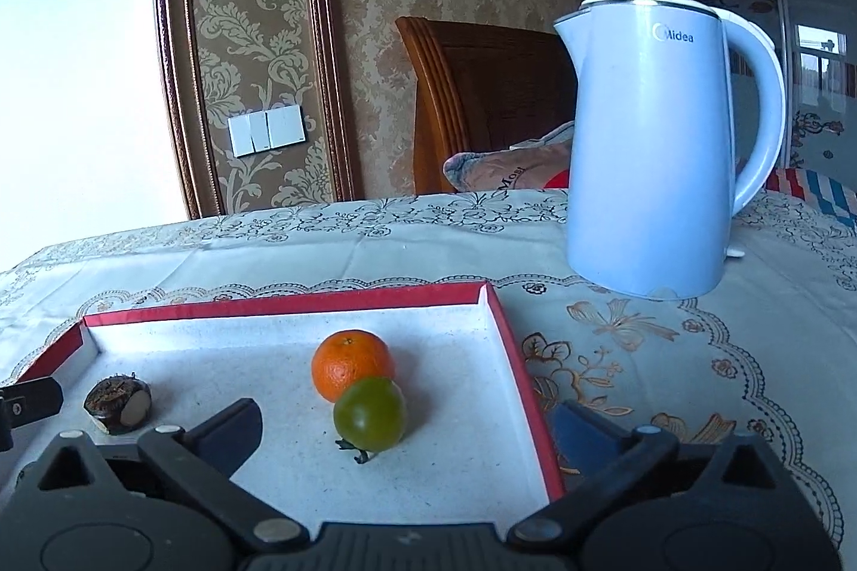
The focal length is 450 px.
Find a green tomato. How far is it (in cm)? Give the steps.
Pixel: (369, 410)
Endpoints: (337, 432), (404, 399)
Apparent span = √((404 - 337)² + (432 - 399)²) = 75 px
True span ≈ 3.4 cm
Depth = focal length · true span / apparent span = 450 · 3.4 / 75 = 20.4 cm
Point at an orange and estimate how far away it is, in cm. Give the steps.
Pixel: (349, 356)
Endpoints: (311, 376), (387, 346)
Apparent span = √((387 - 311)² + (376 - 346)²) = 82 px
True span ≈ 4.3 cm
Depth = focal length · true span / apparent span = 450 · 4.3 / 82 = 23.6 cm
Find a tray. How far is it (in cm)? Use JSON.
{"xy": [475, 456], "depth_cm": 19.6}
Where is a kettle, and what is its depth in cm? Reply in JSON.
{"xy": [654, 195], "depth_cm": 28.5}
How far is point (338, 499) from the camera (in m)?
0.180
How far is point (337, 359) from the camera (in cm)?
22.2
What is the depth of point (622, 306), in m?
0.296
